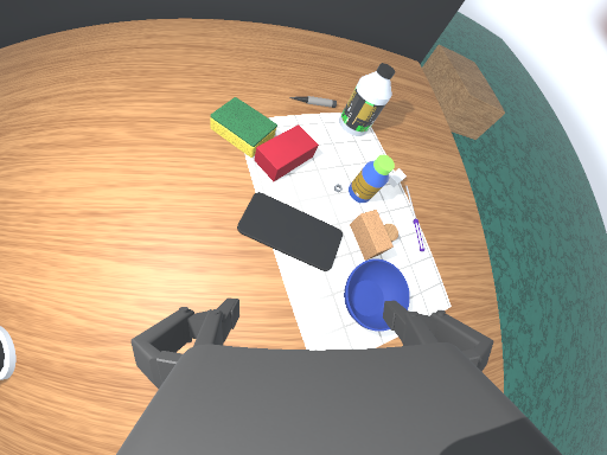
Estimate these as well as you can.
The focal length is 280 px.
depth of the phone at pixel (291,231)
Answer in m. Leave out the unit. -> 0.423
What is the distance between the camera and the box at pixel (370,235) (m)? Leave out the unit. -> 0.412
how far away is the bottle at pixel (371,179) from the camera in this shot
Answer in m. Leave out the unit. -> 0.421
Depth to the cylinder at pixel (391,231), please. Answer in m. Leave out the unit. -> 0.451
